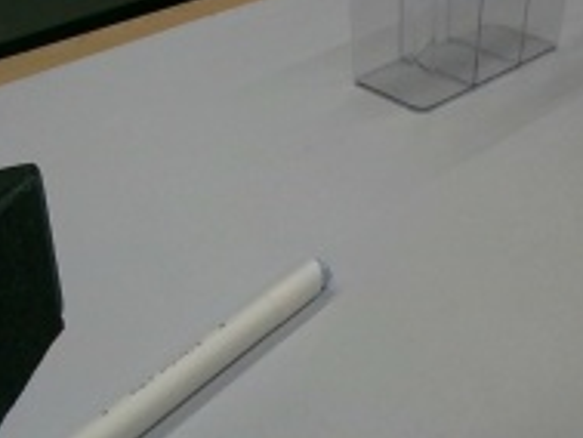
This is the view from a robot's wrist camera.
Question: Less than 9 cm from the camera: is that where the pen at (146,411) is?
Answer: no

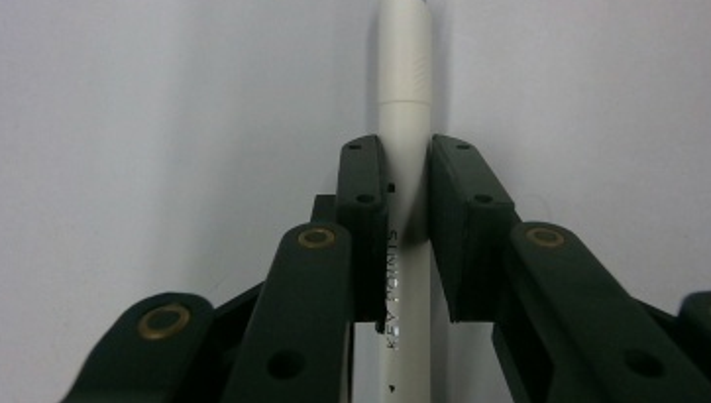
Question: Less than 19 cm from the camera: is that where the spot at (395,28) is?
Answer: yes

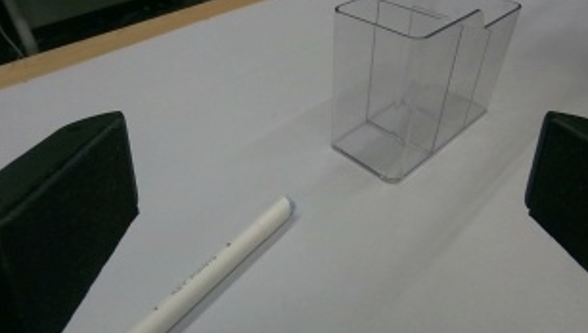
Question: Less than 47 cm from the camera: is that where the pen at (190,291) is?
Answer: yes

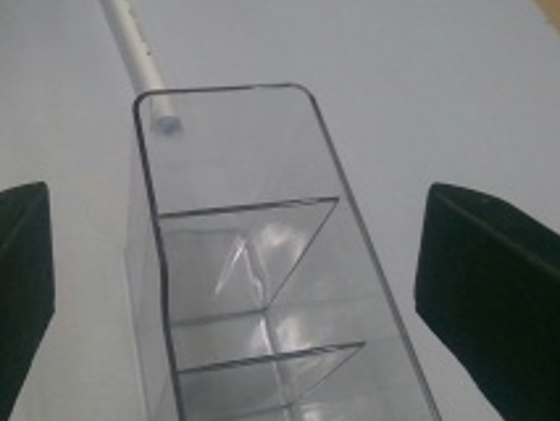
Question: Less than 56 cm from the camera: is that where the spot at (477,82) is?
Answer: yes

